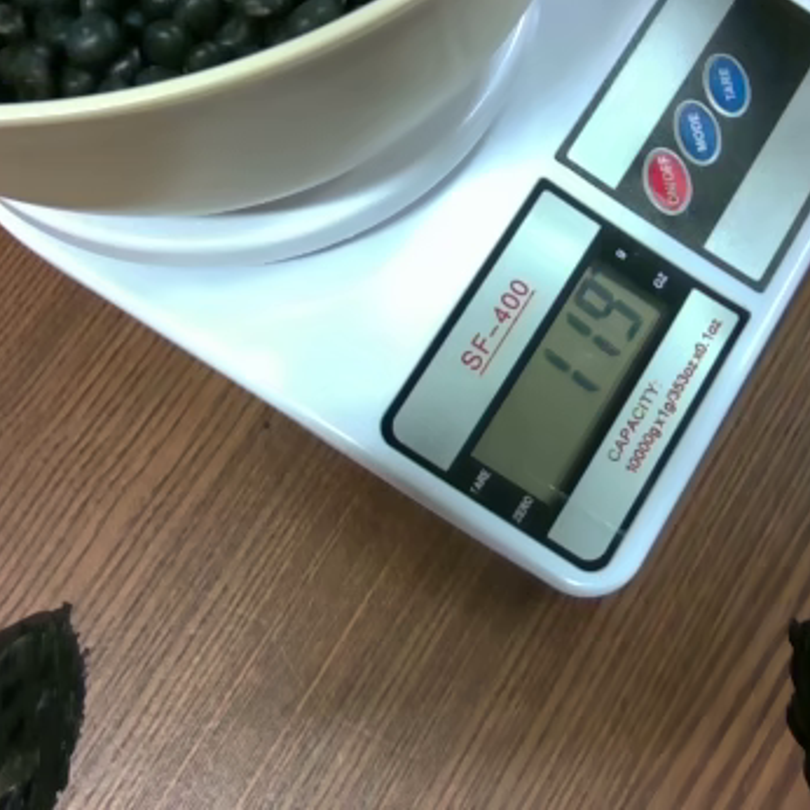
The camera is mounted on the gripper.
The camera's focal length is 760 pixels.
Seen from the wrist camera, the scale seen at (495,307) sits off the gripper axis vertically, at 1.6 cm up.
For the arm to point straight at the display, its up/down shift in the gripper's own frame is 0.8 cm up.
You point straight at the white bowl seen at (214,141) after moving 3.0 cm left and 5.8 cm up.
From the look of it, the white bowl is 9.6 cm from the camera.
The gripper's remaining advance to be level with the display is 8.1 cm.
